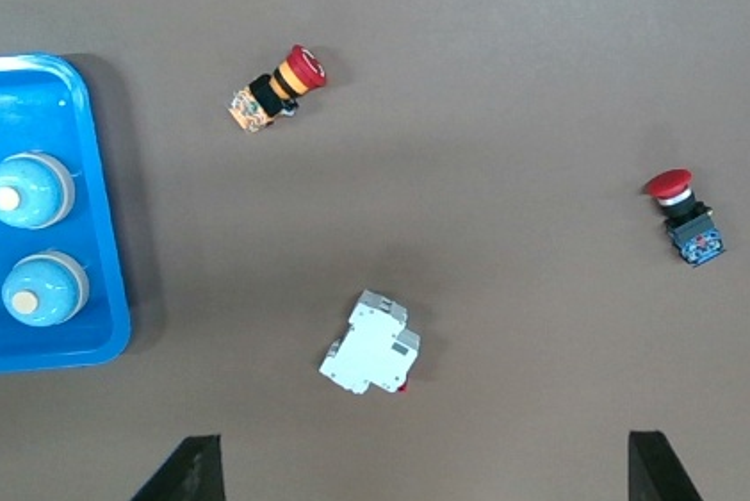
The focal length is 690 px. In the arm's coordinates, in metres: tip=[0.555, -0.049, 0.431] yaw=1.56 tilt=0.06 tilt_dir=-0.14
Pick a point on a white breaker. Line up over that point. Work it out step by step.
White breaker: pixel (378, 352)
Spot straight below the gripper: (457, 175)
Offset right in the image ≈ -0.068 m
Offset up in the image ≈ -0.146 m
Image right, in the arm's axes = (cos(yaw), sin(yaw)) = (cos(1.56), sin(1.56)) = (0.011, 1.000)
Image up, in the arm's axes = (-sin(yaw), cos(yaw)) = (-1.000, 0.011)
Move = offset right * image right + offset up * image up = -0.068 * (0.011, 1.000) + (-0.146) * (-1.000, 0.011) = (0.145, -0.070) m
Target = tip + move = (0.555, -0.049) + (0.145, -0.070) = (0.700, -0.119) m
Length of the move = sqrt(0.145^2 + (-0.070)^2) = 0.161 m
Already lined up (within 0.02 m)? 0.161 >= 0.02, so no
